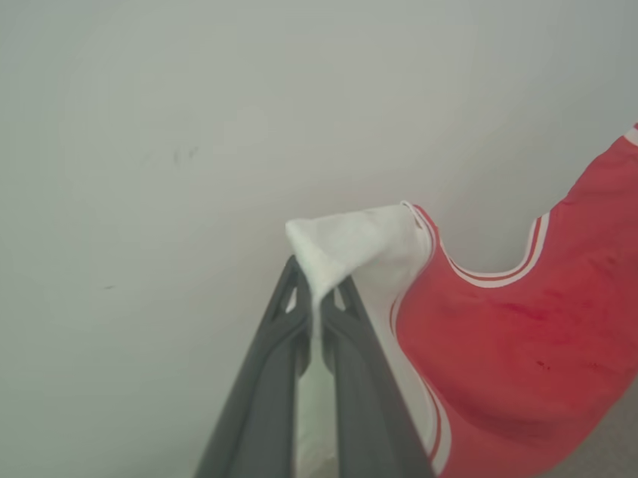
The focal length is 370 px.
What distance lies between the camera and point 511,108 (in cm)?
37.3

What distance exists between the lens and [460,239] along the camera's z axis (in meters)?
0.436

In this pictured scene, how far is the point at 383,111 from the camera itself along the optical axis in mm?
338

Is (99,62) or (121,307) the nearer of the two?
(99,62)

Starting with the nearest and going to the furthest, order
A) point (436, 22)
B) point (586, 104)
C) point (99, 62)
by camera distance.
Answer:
point (99, 62) → point (436, 22) → point (586, 104)

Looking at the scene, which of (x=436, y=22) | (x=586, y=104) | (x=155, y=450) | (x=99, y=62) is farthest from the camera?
(x=155, y=450)

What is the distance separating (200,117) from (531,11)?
1.050ft

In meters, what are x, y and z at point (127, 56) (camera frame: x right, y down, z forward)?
(-0.140, -0.134, 0.267)

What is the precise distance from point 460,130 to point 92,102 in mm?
326

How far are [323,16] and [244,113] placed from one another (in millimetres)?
99

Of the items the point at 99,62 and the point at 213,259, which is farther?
the point at 213,259

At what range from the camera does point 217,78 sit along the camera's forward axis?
0.290 m

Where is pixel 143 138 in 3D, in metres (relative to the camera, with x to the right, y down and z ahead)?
(-0.140, -0.080, 0.295)

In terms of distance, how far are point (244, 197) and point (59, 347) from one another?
23.5 cm

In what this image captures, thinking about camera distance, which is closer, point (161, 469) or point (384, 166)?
point (384, 166)

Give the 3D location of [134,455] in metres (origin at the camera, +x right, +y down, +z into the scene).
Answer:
(-0.228, 0.269, 0.456)

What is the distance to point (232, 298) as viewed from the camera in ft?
1.270

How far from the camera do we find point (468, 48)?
331mm

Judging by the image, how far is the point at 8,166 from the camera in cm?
27.8

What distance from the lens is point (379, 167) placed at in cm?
36.3

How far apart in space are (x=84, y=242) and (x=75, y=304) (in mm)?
66

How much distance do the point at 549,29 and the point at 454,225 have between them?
21.7 cm

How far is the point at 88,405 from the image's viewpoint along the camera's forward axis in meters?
0.403
